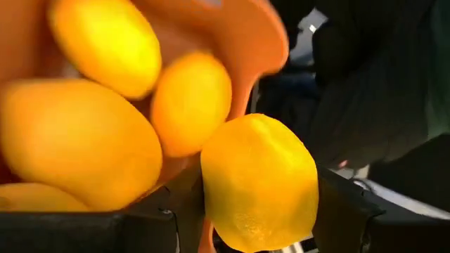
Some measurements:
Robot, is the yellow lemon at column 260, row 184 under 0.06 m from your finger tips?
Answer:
Yes
